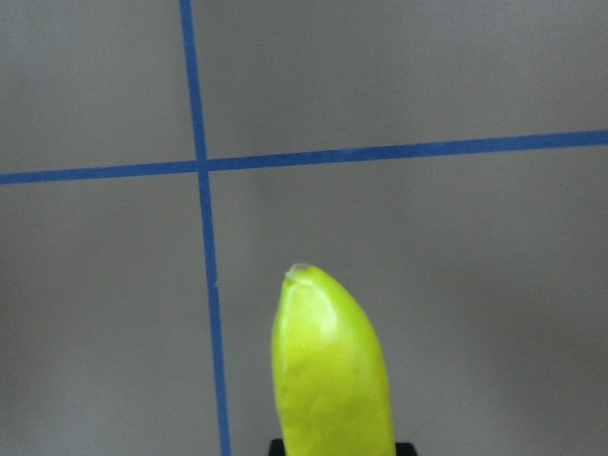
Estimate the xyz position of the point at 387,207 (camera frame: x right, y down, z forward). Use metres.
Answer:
(0.064, -0.015, 0.339)

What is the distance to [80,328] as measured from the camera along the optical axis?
1.394ft

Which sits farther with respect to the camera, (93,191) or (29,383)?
(29,383)

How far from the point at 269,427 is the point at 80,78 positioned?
1.163 ft

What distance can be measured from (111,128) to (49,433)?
32.0 centimetres

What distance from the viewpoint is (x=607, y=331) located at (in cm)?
31.0

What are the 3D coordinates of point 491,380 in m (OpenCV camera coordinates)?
(0.143, 0.117, 0.333)

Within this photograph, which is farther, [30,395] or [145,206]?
[30,395]

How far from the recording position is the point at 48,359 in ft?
1.44

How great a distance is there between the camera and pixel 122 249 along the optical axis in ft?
1.32

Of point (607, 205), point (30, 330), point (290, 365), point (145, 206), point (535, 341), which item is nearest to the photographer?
point (290, 365)

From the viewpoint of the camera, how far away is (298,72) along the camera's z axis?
0.34m

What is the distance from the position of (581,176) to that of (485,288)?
0.10 m

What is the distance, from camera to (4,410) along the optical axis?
463 millimetres

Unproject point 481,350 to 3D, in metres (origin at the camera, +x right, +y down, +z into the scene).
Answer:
(0.134, 0.094, 0.333)

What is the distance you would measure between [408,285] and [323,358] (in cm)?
23.5

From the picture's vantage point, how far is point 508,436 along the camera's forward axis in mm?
334

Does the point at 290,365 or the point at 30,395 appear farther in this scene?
the point at 30,395

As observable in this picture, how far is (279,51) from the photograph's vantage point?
0.35m

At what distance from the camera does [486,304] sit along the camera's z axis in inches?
12.93

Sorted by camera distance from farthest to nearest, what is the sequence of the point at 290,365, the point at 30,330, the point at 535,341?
the point at 30,330, the point at 535,341, the point at 290,365

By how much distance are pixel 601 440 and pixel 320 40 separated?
0.36 metres

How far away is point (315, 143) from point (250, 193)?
0.07 metres
